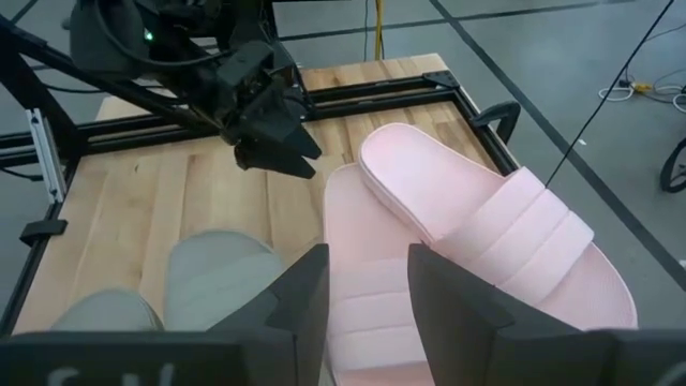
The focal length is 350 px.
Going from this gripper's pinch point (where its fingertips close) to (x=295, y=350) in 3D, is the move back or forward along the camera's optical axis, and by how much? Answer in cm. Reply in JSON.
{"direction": "back", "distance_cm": 5.2}

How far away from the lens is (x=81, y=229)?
529mm

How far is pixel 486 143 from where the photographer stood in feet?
2.014

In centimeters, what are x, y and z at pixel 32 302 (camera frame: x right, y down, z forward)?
(-41.0, 14.3, 45.7)

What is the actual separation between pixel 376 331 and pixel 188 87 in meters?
0.268

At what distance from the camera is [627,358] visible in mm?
36

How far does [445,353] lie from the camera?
79 millimetres

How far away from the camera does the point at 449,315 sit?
0.250 ft

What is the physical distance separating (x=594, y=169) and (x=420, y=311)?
2.047 m

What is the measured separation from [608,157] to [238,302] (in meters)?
2.103

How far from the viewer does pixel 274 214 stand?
1.766 feet

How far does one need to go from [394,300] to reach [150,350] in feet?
0.682

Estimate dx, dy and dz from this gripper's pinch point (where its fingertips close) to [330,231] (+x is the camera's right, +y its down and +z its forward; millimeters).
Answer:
(-19, 11, 185)

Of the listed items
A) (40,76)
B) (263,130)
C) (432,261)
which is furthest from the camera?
(40,76)

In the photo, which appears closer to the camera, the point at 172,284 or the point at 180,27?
the point at 172,284

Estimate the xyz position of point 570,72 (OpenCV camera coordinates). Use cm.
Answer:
(151.6, -81.1, 225.8)

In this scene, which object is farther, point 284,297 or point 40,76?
point 40,76

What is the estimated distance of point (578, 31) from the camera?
8.489ft

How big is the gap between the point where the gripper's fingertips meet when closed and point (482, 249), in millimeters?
152

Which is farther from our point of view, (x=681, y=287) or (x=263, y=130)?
(x=681, y=287)

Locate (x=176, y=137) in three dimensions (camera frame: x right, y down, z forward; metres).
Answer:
(-0.308, -0.109, 0.649)

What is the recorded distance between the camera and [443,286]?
7.9 centimetres

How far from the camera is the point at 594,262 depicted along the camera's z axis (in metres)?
0.304

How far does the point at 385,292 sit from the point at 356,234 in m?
0.069

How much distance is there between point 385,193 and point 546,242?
0.128 m

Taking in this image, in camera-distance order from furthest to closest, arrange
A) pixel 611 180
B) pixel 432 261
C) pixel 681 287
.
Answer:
pixel 611 180, pixel 681 287, pixel 432 261

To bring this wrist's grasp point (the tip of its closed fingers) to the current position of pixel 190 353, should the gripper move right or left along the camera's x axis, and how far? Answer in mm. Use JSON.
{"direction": "left", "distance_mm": 26}
